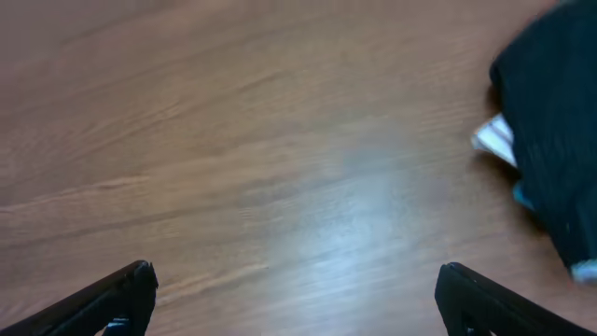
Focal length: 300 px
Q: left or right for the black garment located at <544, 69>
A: right
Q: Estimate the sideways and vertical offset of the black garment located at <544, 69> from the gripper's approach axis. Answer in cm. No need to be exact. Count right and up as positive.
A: (23, 4)
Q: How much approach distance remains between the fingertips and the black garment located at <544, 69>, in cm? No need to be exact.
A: 22
